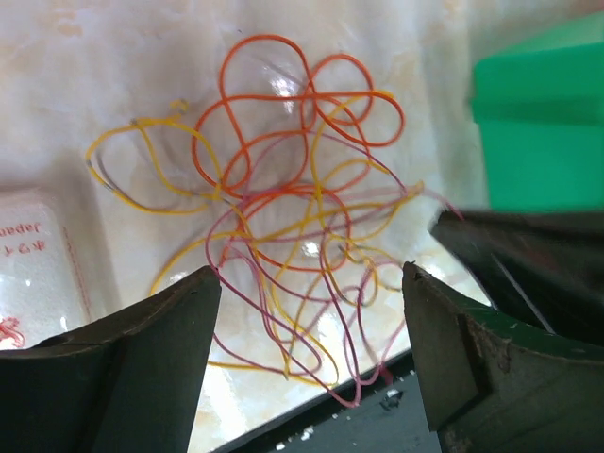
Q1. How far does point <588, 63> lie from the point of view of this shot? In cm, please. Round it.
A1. 16

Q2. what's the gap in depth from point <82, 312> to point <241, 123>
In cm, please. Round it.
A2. 3

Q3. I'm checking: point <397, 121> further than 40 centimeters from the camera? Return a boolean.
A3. False

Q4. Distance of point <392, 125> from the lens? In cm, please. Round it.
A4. 20

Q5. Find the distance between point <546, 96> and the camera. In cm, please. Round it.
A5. 18

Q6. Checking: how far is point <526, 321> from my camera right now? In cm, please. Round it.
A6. 15

